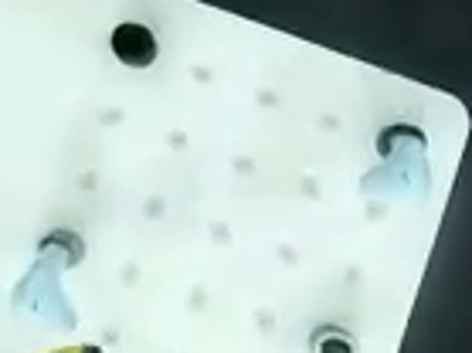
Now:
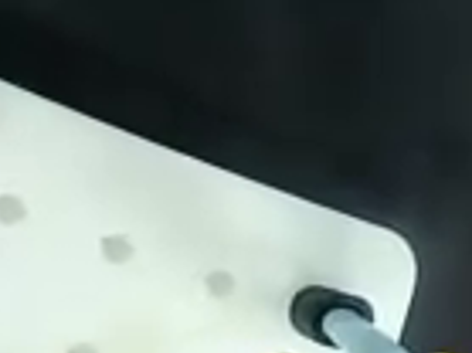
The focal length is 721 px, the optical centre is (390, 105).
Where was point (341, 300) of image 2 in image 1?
[407, 128]
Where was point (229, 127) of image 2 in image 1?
[346, 28]
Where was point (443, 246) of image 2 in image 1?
out of view
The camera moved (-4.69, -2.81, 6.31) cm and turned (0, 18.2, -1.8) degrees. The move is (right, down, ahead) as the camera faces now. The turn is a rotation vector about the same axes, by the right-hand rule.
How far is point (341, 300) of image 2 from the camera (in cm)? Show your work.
Same point in image 1: (407, 128)
Lens distortion: too large to triangulate
Depth by eye: about 12.6 cm
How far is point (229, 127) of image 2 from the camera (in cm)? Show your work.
Same point in image 1: (346, 28)
Lens distortion: small
With the camera's turn undone = (346, 28) rotated by (0, -18.2, 1.8) degrees = (106, 17)
Parallax in x = 106 - 229 = -123 px
Pixels from centre = 106 - 390 = -284 px
Depth = (focal length * move right - pixels from centre * move ahead) / parallax = (721 * (-4.69) - (-284) * 6.31) / (-123) = (-3381.49 - (-1792.04)) / (-123) = -1589.45 / (-123) = 12.9 cm
